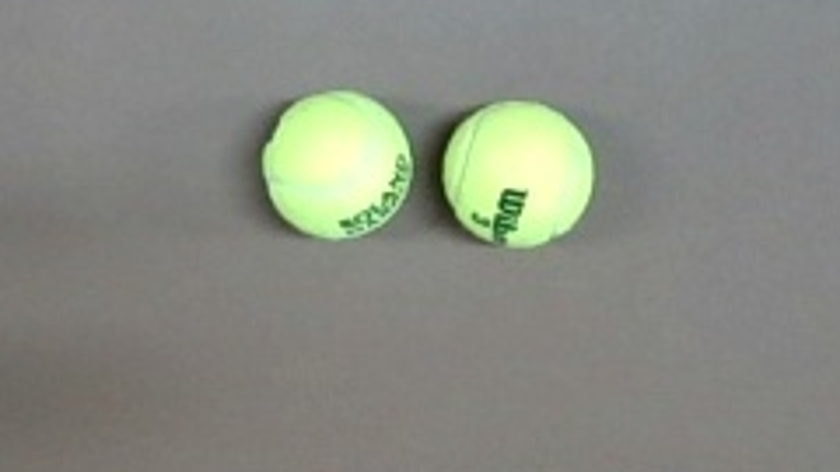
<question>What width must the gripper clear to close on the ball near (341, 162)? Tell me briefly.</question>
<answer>To grasp the ball near (341, 162), the gripper must open about 65 mm.</answer>
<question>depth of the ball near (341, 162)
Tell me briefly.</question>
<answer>Relative to the camera, the ball near (341, 162) sits at a depth of 591 mm.</answer>
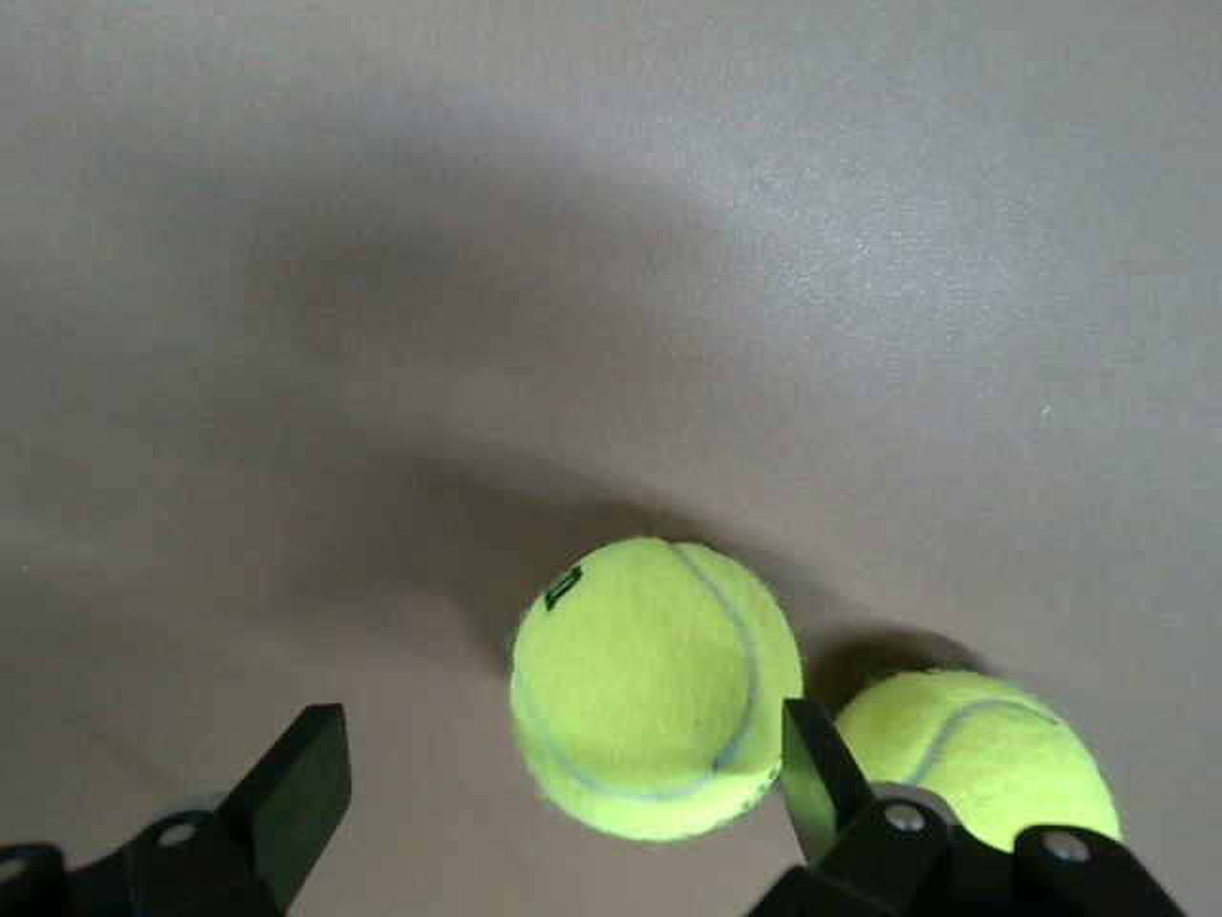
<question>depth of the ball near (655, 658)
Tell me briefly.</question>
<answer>Relative to the camera, the ball near (655, 658) sits at a depth of 137 mm.</answer>
